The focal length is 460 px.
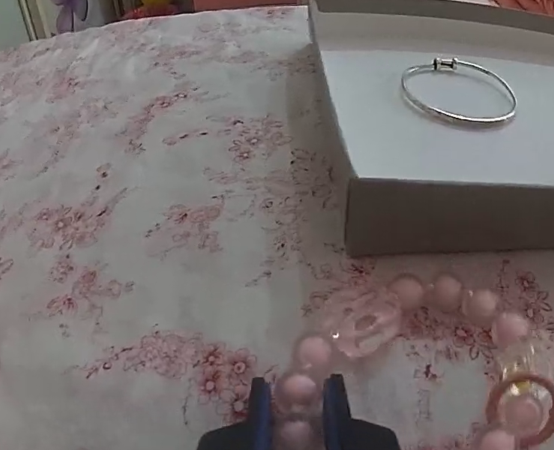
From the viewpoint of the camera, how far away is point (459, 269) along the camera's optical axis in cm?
15.7

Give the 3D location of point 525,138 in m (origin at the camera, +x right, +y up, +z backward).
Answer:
(0.128, 0.049, -0.214)

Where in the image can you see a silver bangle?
[459,94]

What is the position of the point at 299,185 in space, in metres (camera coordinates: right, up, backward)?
(0.009, 0.017, -0.193)

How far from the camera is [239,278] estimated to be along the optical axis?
158 mm

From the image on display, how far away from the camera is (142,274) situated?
16.2 cm

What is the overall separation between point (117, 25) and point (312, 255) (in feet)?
1.055

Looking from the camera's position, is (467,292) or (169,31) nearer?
(467,292)

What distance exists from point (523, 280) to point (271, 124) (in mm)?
138

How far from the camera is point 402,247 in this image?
0.519 feet

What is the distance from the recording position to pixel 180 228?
0.583 feet

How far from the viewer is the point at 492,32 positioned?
0.290 metres

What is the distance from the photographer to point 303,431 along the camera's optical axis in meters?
0.113

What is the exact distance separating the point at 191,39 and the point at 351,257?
240 mm

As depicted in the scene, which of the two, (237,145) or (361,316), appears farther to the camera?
(237,145)

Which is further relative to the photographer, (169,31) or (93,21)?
(93,21)

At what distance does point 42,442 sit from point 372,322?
11.1cm

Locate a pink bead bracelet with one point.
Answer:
[450,293]

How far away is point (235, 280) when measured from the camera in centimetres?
15.8
